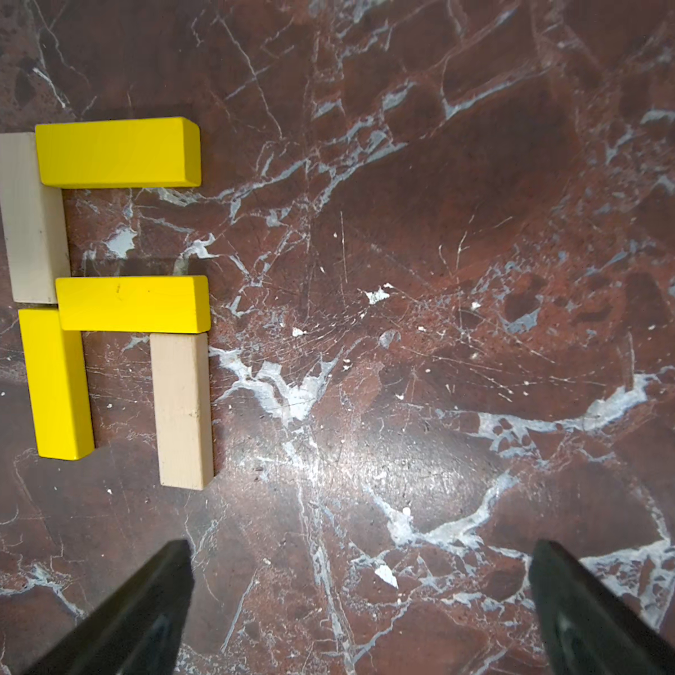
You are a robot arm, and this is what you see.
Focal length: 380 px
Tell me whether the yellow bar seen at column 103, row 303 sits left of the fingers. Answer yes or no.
yes

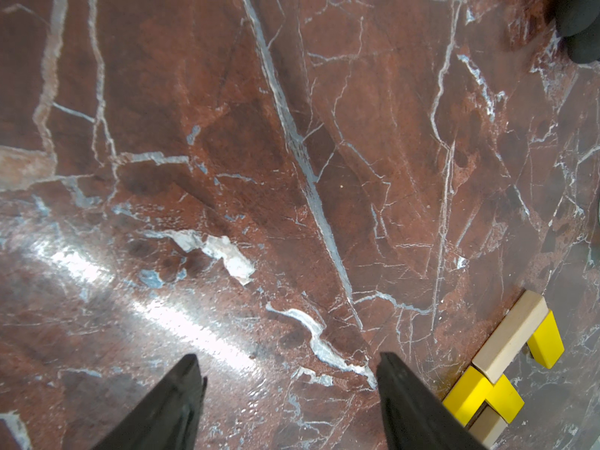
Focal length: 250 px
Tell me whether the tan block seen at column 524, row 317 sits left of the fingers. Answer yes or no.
no

